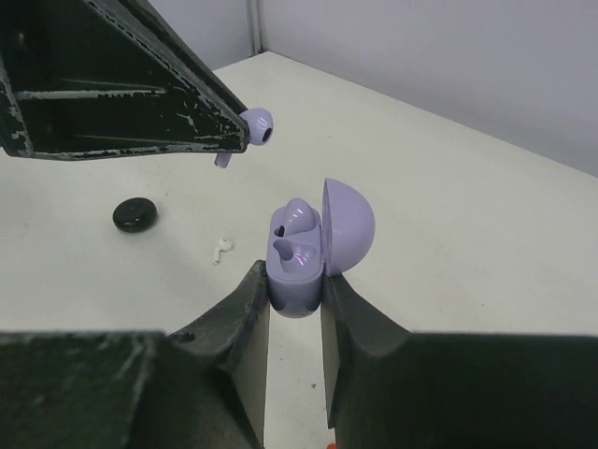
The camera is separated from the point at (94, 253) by 16 inches.
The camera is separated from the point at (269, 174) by 19 inches.
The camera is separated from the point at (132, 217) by 16 inches.
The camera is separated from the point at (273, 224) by 6 inches.
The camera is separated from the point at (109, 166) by 20 inches.
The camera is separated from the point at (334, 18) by 27 inches.
